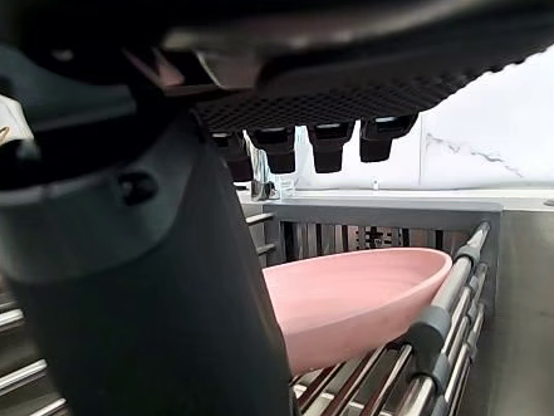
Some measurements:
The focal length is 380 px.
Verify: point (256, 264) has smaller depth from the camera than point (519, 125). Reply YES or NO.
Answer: YES
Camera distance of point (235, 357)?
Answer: approx. 59 mm
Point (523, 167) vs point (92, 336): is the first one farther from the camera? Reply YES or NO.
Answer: YES
